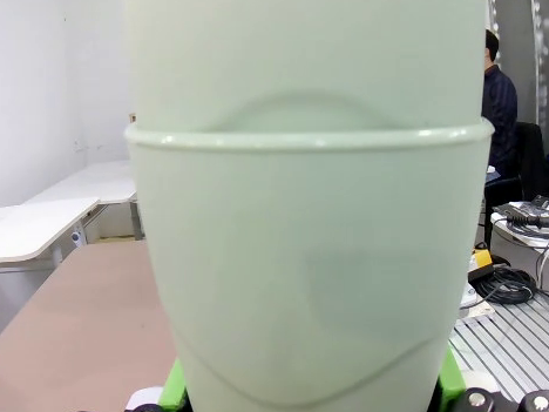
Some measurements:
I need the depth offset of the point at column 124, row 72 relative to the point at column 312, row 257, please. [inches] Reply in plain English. Roughly 122.8 inches.
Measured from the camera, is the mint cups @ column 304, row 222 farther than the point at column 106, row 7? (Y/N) N
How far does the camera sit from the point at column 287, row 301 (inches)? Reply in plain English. I'd say 2.7 inches.
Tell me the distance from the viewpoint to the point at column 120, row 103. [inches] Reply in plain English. It's 127.0 inches away.
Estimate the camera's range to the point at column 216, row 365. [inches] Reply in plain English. About 3.1 inches from the camera.
